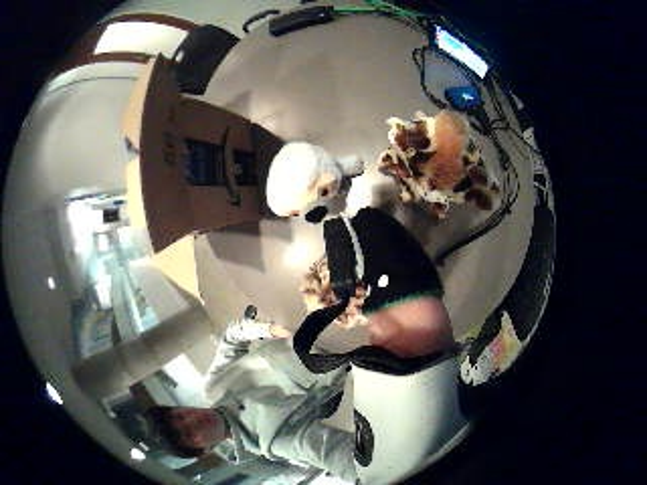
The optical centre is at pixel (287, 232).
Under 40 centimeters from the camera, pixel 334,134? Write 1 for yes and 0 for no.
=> 1
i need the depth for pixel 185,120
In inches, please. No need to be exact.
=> 6 inches
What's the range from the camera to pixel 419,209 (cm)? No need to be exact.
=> 18 centimeters
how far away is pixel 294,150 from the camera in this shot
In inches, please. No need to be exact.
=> 5 inches
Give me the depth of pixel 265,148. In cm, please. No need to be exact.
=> 28 centimeters
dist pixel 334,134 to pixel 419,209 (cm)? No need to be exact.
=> 17 centimeters
